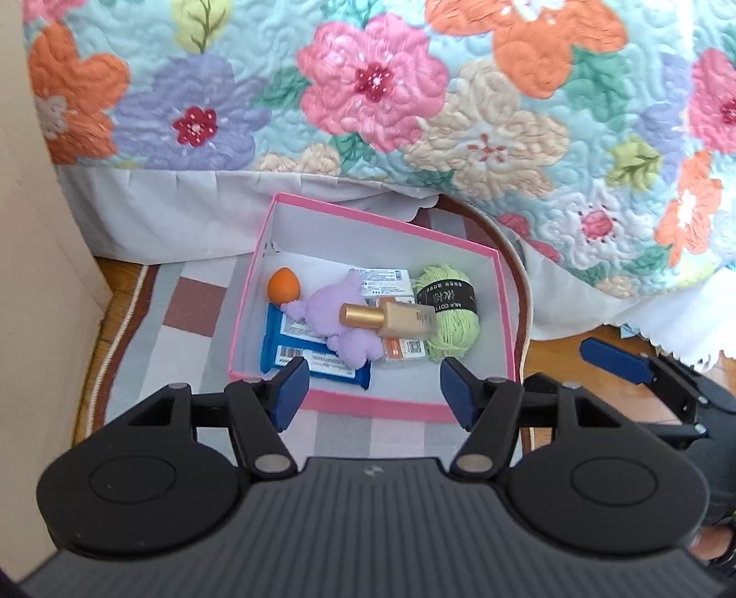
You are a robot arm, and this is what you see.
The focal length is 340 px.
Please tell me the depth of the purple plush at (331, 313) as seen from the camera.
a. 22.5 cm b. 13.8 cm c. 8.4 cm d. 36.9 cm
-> d
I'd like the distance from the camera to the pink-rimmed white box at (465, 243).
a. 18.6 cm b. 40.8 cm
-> b
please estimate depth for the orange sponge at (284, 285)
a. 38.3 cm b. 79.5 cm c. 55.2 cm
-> a
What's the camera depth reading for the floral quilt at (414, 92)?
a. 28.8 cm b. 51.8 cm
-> a
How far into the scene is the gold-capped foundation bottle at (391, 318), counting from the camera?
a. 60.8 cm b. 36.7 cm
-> b
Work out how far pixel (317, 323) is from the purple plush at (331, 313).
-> 1.9 cm
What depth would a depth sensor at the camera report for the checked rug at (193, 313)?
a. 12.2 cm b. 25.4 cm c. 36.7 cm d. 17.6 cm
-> c
